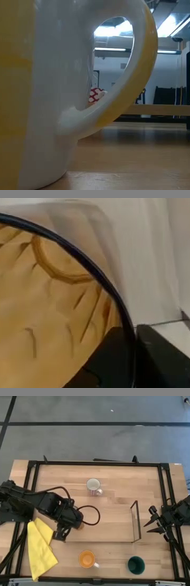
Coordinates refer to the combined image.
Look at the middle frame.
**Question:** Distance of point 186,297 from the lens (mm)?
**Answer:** It's 351 mm away.

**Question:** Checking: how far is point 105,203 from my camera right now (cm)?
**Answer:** It's 33.0 cm away.

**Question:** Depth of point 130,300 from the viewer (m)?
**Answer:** 0.352 m.

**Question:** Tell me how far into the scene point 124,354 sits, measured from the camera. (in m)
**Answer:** It's 0.084 m away.

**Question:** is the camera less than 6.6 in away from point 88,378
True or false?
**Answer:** True.

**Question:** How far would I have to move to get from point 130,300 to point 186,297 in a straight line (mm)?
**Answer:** Just about 61 mm.

